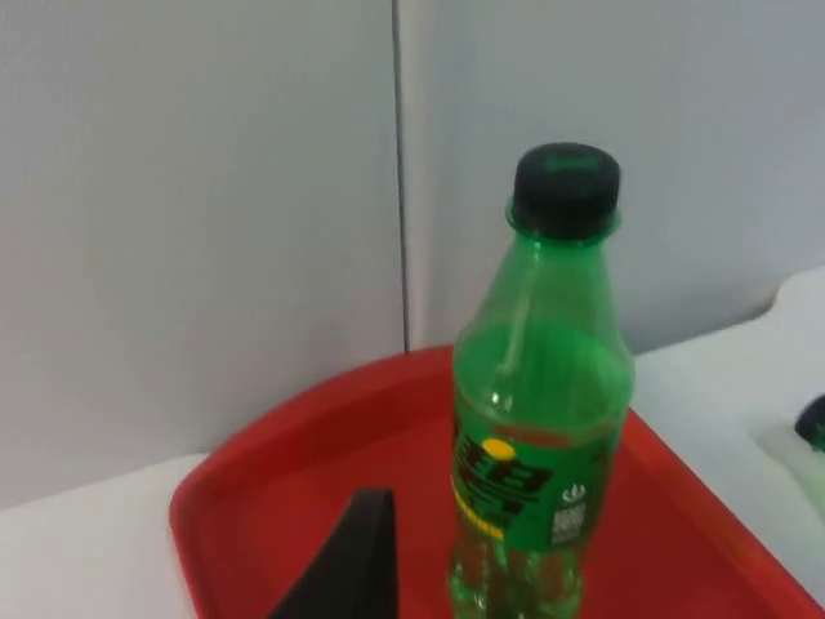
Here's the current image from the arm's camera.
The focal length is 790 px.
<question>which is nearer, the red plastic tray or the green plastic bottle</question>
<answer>the green plastic bottle</answer>
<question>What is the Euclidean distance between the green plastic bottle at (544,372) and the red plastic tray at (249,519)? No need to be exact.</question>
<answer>23 cm</answer>
